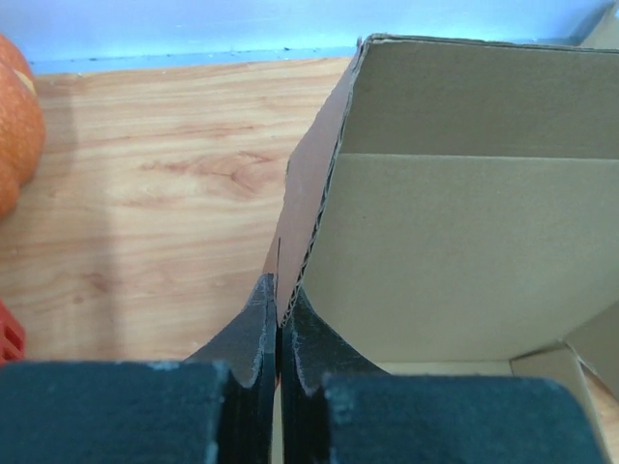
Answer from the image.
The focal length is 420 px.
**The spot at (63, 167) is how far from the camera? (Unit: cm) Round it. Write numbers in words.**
Thirty-eight centimetres

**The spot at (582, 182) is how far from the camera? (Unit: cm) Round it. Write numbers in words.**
Eighteen centimetres

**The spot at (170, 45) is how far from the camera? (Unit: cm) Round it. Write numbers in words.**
Forty-seven centimetres

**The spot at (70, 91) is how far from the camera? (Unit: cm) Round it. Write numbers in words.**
Forty-one centimetres

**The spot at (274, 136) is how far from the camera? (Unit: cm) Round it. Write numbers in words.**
Forty-four centimetres

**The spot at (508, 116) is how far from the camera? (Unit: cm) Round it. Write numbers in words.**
Fourteen centimetres

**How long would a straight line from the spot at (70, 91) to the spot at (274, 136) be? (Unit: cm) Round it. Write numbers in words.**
Twenty-two centimetres

